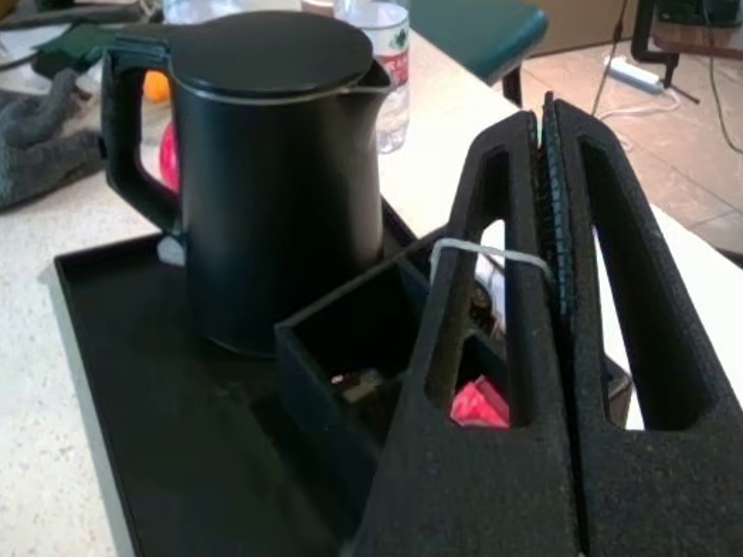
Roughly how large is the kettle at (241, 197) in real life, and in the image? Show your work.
Real size ~ 21.4 cm
Endpoints: (235, 351), (250, 13)
Size in the image = sqrt((250 - 235)**2 + (351 - 13)**2) = 338 px
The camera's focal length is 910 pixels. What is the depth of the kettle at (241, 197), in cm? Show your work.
Distance from the camera = focal length * real size / size in the image = 910 * 21.4 / 338 = 57.6 cm
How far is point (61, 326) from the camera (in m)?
0.599
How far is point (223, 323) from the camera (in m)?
0.572
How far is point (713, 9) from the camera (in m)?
1.216
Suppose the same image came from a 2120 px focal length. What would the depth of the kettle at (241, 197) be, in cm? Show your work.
Distance from the camera = focal length * real size / size in the image = 2120 * 21.4 / 338 = 134.2 cm
